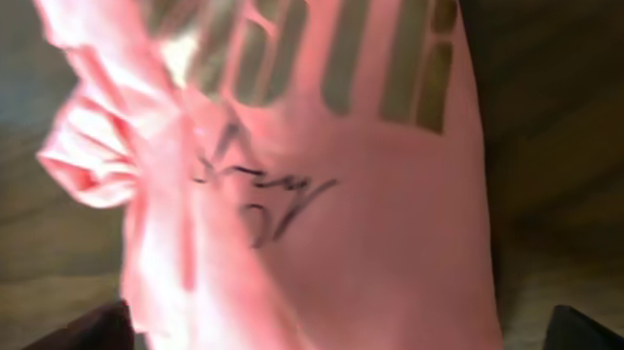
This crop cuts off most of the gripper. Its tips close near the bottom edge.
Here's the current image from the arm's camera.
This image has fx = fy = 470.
* **the pink garment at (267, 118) left-right relation to gripper:** Left.
* **the pink garment ahead of fingertips along the tool axis:** 55 millimetres.
* **required vertical gripper shift to the pink garment, wrist frame:** Up 30 millimetres.
